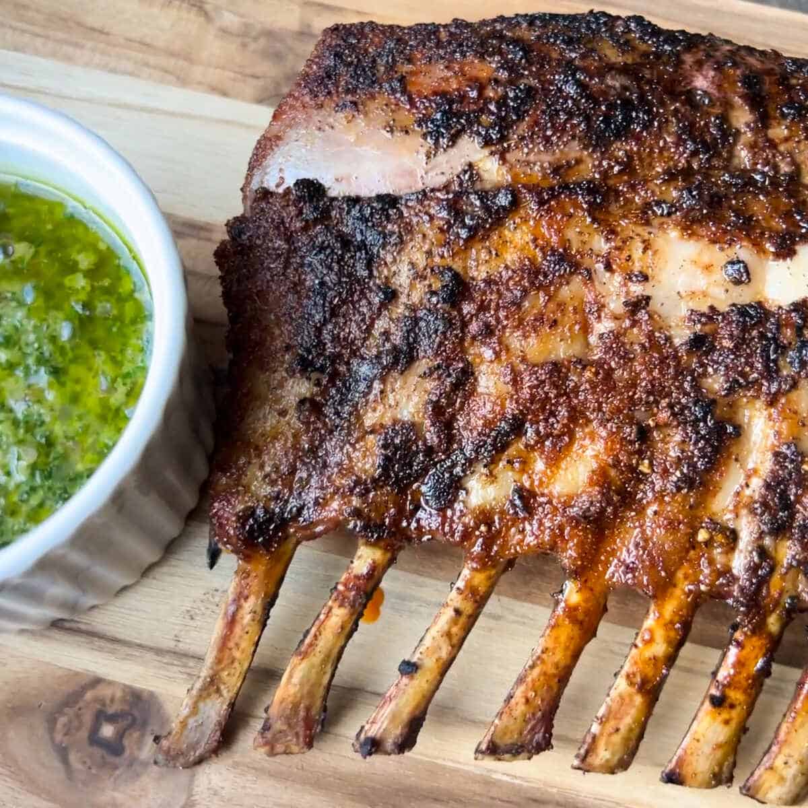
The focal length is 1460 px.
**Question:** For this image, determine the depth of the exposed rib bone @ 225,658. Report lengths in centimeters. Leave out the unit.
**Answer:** 27.3

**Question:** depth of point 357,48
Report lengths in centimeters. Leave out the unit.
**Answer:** 28.8

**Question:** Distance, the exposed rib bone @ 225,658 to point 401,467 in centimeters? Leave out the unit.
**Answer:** 4.9

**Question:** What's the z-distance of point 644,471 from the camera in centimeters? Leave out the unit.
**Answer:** 26.2

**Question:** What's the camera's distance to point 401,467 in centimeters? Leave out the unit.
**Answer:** 26.6

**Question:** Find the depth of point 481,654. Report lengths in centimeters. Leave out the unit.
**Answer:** 29.5

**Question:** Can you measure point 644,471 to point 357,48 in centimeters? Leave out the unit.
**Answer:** 10.1

